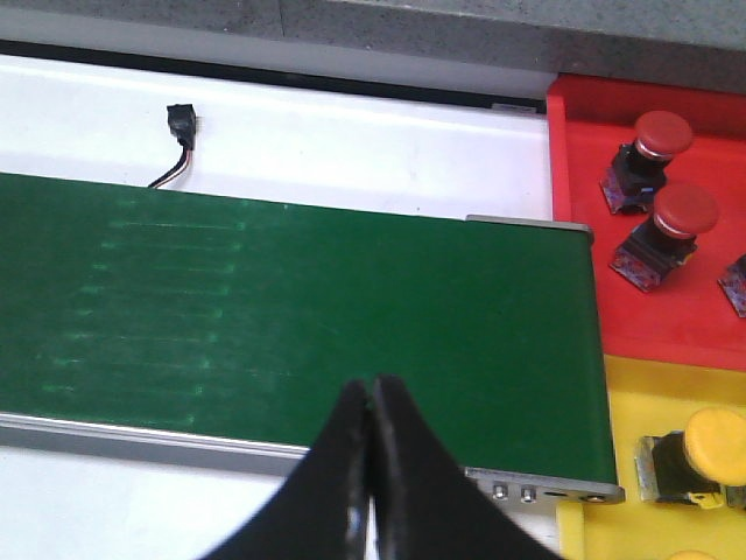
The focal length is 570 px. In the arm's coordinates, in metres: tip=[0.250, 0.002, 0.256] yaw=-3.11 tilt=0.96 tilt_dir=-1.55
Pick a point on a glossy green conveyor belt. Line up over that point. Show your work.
Glossy green conveyor belt: at (198, 314)
Going straight down, the gripper lands at: (380, 555)
Error right in the picture ≈ -0.097 m
Error up in the picture ≈ 0.119 m
Picture right, in the arm's axes = (cos(yaw), sin(yaw)) = (cos(-3.11), sin(-3.11)) = (-1.000, -0.032)
Picture up, in the arm's axes = (-sin(yaw), cos(yaw)) = (0.032, -1.000)
Move = error right * picture right + error up * picture up = -0.097 * (-1.000, -0.032) + 0.119 * (0.032, -1.000) = (0.101, -0.116) m
Goal = tip + move = (0.250, 0.002) + (0.101, -0.116) = (0.351, -0.114) m
Length of the move = sqrt(0.101^2 + (-0.116)^2) = 0.154 m
Lined up to begin with (within 0.02 m)? 0.154 >= 0.02, so no
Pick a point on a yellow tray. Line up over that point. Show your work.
Yellow tray: at (654, 396)
Going straight down, the gripper lands at: (380, 555)
Error right in the picture ≈ 0.177 m
Error up in the picture ≈ 0.097 m
Picture right, in the arm's axes = (cos(yaw), sin(yaw)) = (cos(-3.11), sin(-3.11)) = (-1.000, -0.032)
Picture up, in the arm's axes = (-sin(yaw), cos(yaw)) = (0.032, -1.000)
Move = error right * picture right + error up * picture up = 0.177 * (-1.000, -0.032) + 0.097 * (0.032, -1.000) = (-0.174, -0.103) m
Goal = tip + move = (0.250, 0.002) + (-0.174, -0.103) = (0.076, -0.101) m
Length of the move = sqrt((-0.174)^2 + (-0.103)^2) = 0.202 m
Lined up to begin with (within 0.02 m)? 0.202 >= 0.02, so no
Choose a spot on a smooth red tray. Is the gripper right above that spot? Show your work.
Smooth red tray: at (684, 321)
Going straight down, the gripper lands at: (380, 555)
Error right in the picture ≈ 0.213 m
Error up in the picture ≈ 0.150 m
Picture right, in the arm's axes = (cos(yaw), sin(yaw)) = (cos(-3.11), sin(-3.11)) = (-1.000, -0.032)
Picture up, in the arm's axes = (-sin(yaw), cos(yaw)) = (0.032, -1.000)
Move = error right * picture right + error up * picture up = 0.213 * (-1.000, -0.032) + 0.150 * (0.032, -1.000) = (-0.208, -0.157) m
Goal = tip + move = (0.250, 0.002) + (-0.208, -0.157) = (0.042, -0.155) m
Length of the move = sqrt((-0.208)^2 + (-0.157)^2) = 0.261 m
Lined up (within 0.02 m)? 0.261 >= 0.02, so no
